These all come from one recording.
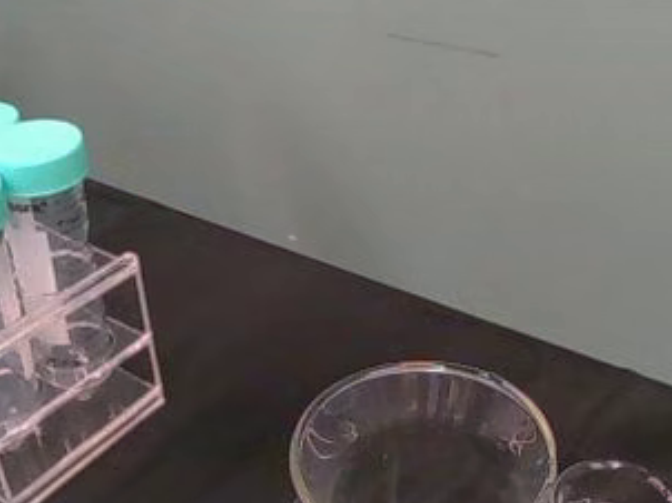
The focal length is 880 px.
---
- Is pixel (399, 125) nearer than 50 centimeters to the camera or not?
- no
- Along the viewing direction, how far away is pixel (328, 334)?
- Pixel (328, 334) sits about 40.8 centimeters away.
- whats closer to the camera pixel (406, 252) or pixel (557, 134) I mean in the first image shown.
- Pixel (557, 134) sits closer.
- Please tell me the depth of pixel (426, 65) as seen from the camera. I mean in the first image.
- Approximately 79.6 centimeters.
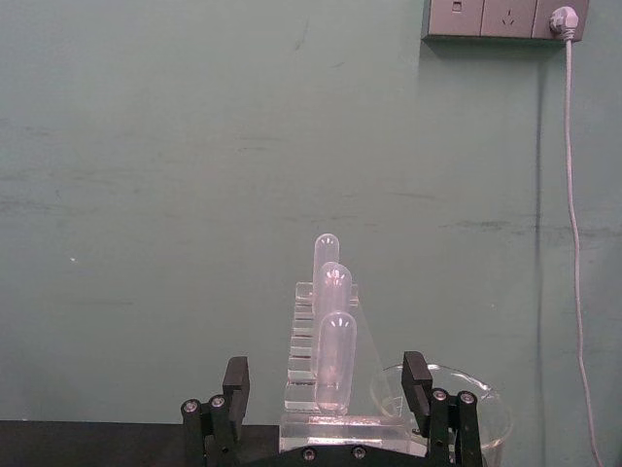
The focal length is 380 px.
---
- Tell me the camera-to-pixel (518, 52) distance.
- 64.2 centimeters.
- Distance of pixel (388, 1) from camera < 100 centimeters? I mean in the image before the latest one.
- yes
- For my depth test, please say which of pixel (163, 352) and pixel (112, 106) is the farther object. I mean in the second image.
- It's pixel (163, 352).
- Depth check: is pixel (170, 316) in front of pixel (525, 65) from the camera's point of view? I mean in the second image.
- no
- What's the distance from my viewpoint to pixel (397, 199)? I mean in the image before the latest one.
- It's roughly 90.0 centimeters from the lens.
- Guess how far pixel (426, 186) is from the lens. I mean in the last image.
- That's 67.9 centimeters.
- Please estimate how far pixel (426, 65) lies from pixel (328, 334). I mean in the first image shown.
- The distance is about 44.9 centimeters.
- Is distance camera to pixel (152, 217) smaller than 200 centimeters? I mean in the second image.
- yes
